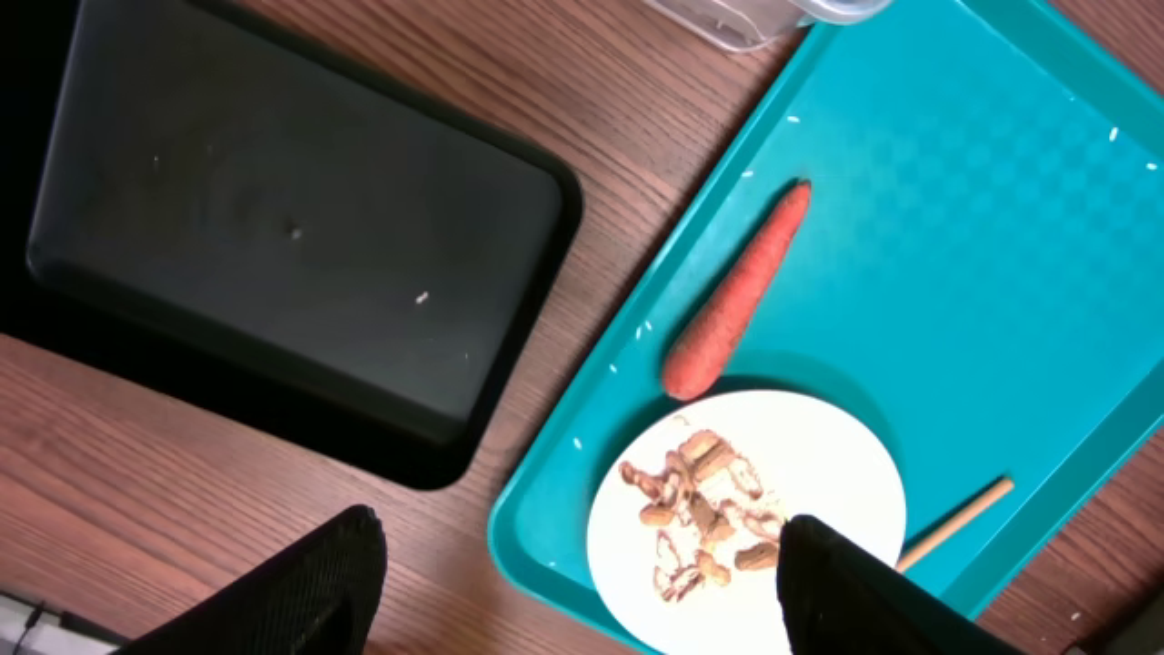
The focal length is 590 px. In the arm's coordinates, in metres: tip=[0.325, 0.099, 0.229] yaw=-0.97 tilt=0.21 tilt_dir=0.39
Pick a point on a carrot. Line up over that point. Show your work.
Carrot: pixel (704, 346)
Where the gripper would land: (563, 282)
Gap right in the picture ≈ 0.073 m
Gap up in the picture ≈ -0.030 m
Picture right, in the arm's axes = (cos(yaw), sin(yaw)) = (cos(-0.97), sin(-0.97)) = (0.565, -0.825)
Picture up, in the arm's axes = (-sin(yaw), cos(yaw)) = (0.825, 0.565)
Move = gap right * picture right + gap up * picture up = 0.073 * (0.565, -0.825) + (-0.030) * (0.825, 0.565) = (0.016, -0.077) m
Target = tip + move = (0.325, 0.099) + (0.016, -0.077) = (0.341, 0.022) m
Length of the move = sqrt(0.016^2 + (-0.077)^2) = 0.079 m
Lined up to begin with (within 0.02 m)? 0.079 >= 0.02, so no
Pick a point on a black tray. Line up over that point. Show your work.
Black tray: pixel (284, 248)
Where the gripper would land: (563, 282)
Gap right in the picture ≈ -0.148 m
Gap up in the picture ≈ 0.018 m
Picture right, in the arm's axes = (cos(yaw), sin(yaw)) = (cos(-0.97), sin(-0.97)) = (0.565, -0.825)
Picture up, in the arm's axes = (-sin(yaw), cos(yaw)) = (0.825, 0.565)
Move = gap right * picture right + gap up * picture up = -0.148 * (0.565, -0.825) + 0.018 * (0.825, 0.565) = (-0.069, 0.132) m
Target = tip + move = (0.325, 0.099) + (-0.069, 0.132) = (0.256, 0.231) m
Length of the move = sqrt((-0.069)^2 + 0.132^2) = 0.149 m
Lined up to begin with (within 0.02 m)? 0.149 >= 0.02, so no
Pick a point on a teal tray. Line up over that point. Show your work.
Teal tray: pixel (959, 315)
Where the gripper would land: (563, 282)
Gap right in the picture ≈ 0.224 m
Gap up in the picture ≈ -0.018 m
Picture right, in the arm's axes = (cos(yaw), sin(yaw)) = (cos(-0.97), sin(-0.97)) = (0.565, -0.825)
Picture up, in the arm's axes = (-sin(yaw), cos(yaw)) = (0.825, 0.565)
Move = gap right * picture right + gap up * picture up = 0.224 * (0.565, -0.825) + (-0.018) * (0.825, 0.565) = (0.112, -0.195) m
Target = tip + move = (0.325, 0.099) + (0.112, -0.195) = (0.437, -0.096) m
Length of the move = sqrt(0.112^2 + (-0.195)^2) = 0.225 m
Lined up to begin with (within 0.02 m)? 0.225 >= 0.02, so no
